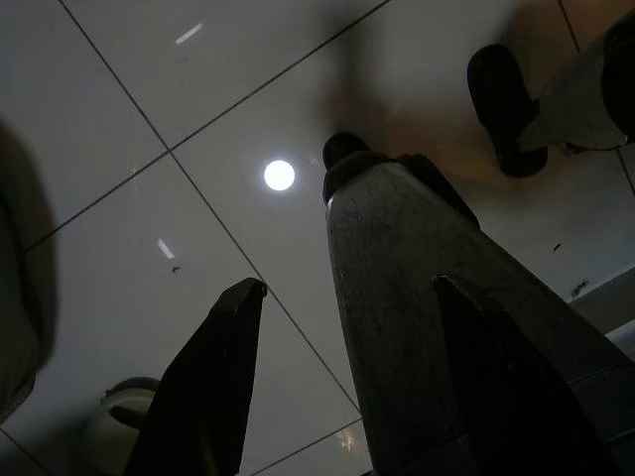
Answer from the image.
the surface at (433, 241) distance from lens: 6 in
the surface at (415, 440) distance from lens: 4 in
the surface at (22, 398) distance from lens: 27 in
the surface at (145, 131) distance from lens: 23 in
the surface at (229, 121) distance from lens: 23 in
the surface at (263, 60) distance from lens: 22 in
